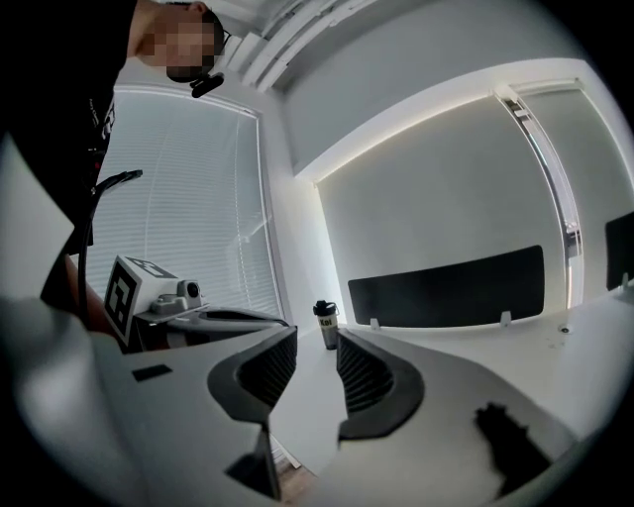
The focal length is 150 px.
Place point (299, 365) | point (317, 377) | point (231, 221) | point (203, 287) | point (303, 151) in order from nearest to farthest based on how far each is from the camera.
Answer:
point (317, 377)
point (299, 365)
point (203, 287)
point (231, 221)
point (303, 151)

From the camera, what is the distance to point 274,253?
828mm

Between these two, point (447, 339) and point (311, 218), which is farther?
point (311, 218)

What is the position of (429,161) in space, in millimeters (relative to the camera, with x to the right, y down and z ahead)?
(592, -478, 619)

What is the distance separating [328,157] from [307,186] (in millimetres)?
294

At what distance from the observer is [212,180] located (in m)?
0.67

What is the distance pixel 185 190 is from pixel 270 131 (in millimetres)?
871

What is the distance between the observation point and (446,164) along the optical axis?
22.19 inches

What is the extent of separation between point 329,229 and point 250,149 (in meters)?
0.82

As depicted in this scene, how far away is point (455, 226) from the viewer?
566 millimetres

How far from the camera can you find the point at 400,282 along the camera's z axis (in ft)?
1.92

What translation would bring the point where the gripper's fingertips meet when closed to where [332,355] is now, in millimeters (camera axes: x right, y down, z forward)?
(63, 372, 425)

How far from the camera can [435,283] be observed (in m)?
0.49

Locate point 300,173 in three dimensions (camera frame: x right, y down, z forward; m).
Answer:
(-0.133, -0.578, 1.035)

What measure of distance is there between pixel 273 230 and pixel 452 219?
3.133 ft

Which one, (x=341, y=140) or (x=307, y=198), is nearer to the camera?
(x=341, y=140)

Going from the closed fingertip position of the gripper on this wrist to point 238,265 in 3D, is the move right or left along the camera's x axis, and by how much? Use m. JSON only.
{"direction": "left", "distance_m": 0.391}

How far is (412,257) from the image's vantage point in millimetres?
712

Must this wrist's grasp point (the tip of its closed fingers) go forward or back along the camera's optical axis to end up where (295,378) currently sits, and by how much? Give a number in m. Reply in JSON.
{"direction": "forward", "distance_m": 0.309}

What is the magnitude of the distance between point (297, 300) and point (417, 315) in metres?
0.63

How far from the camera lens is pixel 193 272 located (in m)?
0.54

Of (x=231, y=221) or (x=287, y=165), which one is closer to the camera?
(x=231, y=221)

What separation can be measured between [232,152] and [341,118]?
0.74m

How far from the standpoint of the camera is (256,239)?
788 mm

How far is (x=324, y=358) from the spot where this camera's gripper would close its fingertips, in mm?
558

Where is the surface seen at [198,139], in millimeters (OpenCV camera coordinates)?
(-726, -680, 629)

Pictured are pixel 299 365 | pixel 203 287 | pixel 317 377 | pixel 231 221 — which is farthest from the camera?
pixel 231 221
